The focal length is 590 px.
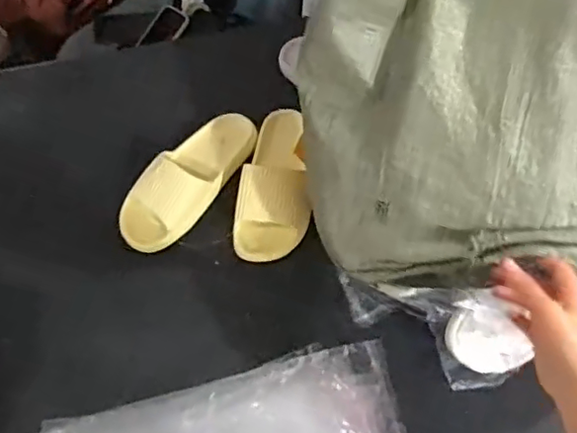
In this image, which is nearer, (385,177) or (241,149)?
(385,177)

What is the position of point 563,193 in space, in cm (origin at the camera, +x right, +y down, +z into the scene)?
(26.1, -2.2, 54.5)

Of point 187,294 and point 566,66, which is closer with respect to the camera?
point 566,66

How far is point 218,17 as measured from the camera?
145.4 cm

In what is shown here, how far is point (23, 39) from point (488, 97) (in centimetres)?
113.4

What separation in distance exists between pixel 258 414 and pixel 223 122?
1.465 ft

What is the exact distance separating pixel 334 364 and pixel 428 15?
40.7 cm

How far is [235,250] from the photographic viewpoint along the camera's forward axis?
0.83 meters

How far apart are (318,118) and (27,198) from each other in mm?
455

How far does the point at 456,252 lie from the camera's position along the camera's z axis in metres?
0.58

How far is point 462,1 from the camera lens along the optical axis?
58.3cm

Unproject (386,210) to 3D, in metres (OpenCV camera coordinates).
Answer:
(0.102, -0.007, 0.610)

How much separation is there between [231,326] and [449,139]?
0.40 metres

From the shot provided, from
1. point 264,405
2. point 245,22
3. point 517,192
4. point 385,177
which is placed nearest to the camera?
point 517,192

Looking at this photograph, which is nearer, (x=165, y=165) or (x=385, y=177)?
(x=385, y=177)

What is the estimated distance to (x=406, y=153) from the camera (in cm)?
58.9

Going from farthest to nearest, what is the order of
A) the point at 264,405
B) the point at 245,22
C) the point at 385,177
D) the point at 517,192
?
the point at 245,22, the point at 264,405, the point at 385,177, the point at 517,192

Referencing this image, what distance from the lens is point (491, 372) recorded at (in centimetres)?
67.7

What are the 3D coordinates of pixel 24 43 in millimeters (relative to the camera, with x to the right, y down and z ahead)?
(-585, -385, 1348)

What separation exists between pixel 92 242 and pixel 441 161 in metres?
0.50

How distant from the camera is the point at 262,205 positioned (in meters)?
0.83

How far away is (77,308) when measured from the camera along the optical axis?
2.628ft

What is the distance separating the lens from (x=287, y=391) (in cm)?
69.3
